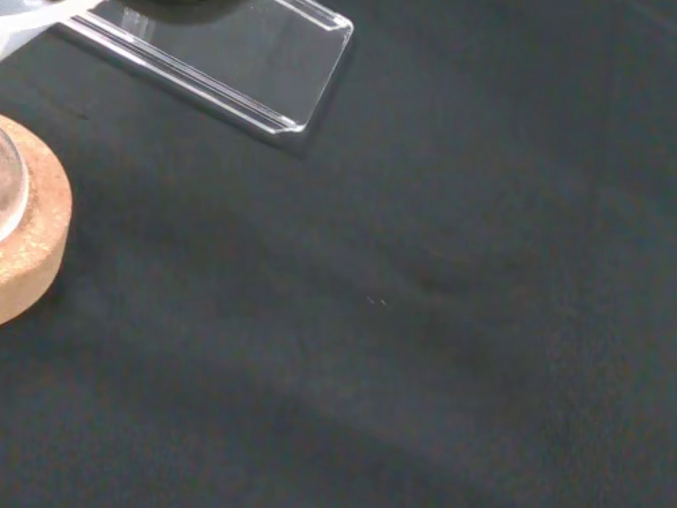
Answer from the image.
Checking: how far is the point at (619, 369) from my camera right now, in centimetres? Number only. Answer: 39.8
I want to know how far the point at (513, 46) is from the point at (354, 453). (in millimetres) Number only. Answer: 303
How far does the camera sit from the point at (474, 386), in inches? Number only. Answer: 14.1
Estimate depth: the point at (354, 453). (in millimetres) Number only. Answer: 320
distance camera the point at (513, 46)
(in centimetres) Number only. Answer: 51.3
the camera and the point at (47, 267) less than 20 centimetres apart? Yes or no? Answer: No.
